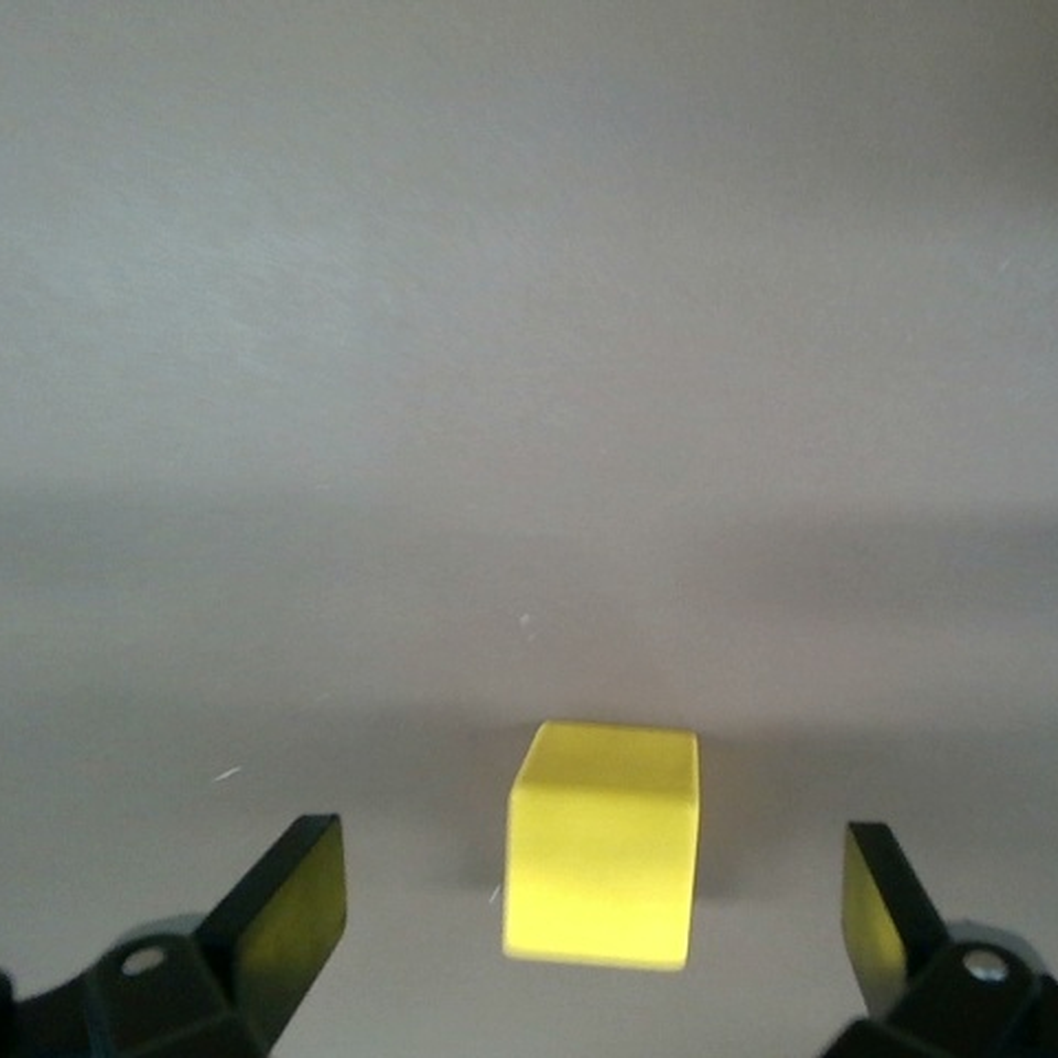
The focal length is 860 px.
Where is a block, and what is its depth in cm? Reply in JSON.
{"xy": [605, 843], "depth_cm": 22.1}
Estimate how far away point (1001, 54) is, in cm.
23.4
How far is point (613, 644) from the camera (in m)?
0.26
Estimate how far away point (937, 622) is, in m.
0.26
